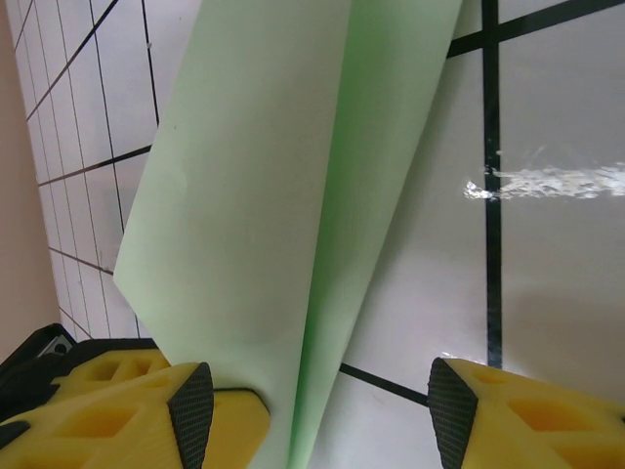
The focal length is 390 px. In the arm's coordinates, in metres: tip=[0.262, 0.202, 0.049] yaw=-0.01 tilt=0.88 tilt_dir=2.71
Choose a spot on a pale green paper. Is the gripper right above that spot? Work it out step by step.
Pale green paper: pixel (397, 38)
Going straight down, the gripper lands at: (413, 336)
Error right in the picture ≈ -0.002 m
Error up in the picture ≈ 0.085 m
Picture right, in the arm's axes = (cos(yaw), sin(yaw)) = (cos(-0.01), sin(-0.01)) = (1.000, -0.010)
Picture up, in the arm's axes = (-sin(yaw), cos(yaw)) = (0.010, 1.000)
Move = error right × picture right + error up × picture up = -0.002 × (1.000, -0.010) + 0.085 × (0.010, 1.000) = (-0.001, 0.085) m
Goal = tip + move = (0.262, 0.202) + (-0.001, 0.085) = (0.261, 0.287) m
Distance to move = √((-0.001)² + 0.085²) = 0.085 m
Lined up (within 0.02 m)? 0.085 ≥ 0.02, so no
